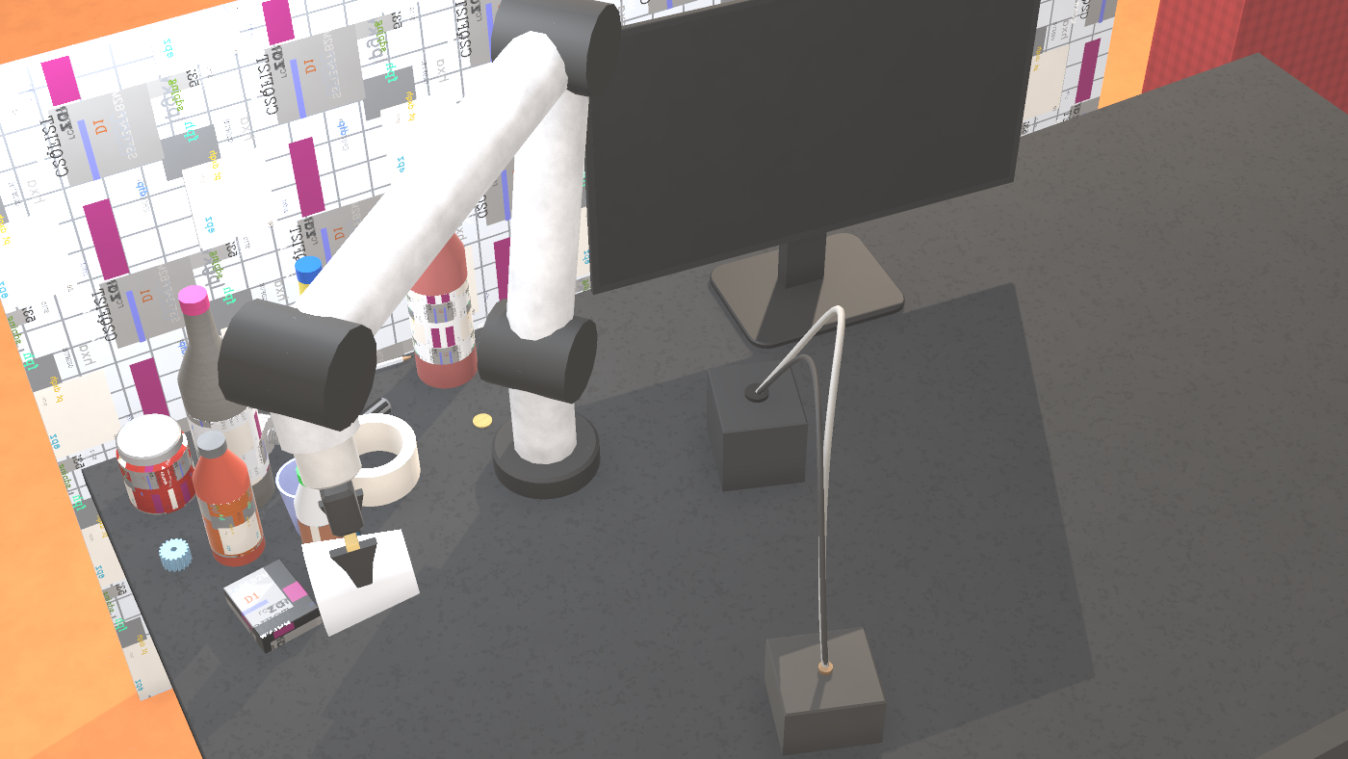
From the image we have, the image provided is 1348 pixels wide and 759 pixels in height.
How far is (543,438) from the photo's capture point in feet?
6.70

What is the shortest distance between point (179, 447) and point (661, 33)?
71.4 cm

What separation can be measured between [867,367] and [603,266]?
1.165 ft

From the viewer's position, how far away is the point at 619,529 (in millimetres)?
2044

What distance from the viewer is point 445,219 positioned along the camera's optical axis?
167.1 centimetres

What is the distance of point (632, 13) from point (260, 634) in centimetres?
108.0

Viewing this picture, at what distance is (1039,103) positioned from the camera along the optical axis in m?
3.09

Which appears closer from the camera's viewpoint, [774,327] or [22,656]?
[774,327]

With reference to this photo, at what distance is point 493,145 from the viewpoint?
1.72 m

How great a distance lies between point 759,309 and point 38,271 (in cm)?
93.2

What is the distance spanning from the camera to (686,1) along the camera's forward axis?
257.2 centimetres

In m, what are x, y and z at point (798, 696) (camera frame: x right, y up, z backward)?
(0.124, -0.316, -1.784)

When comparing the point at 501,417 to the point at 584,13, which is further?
the point at 501,417

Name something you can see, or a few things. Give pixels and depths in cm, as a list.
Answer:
- coin (482, 420): 217.3 cm

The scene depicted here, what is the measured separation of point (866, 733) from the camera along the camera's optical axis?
1810 millimetres

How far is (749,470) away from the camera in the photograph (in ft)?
6.78

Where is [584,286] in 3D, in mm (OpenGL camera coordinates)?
(-140, 146, -2820)

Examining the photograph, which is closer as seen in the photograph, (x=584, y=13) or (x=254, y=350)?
(x=254, y=350)
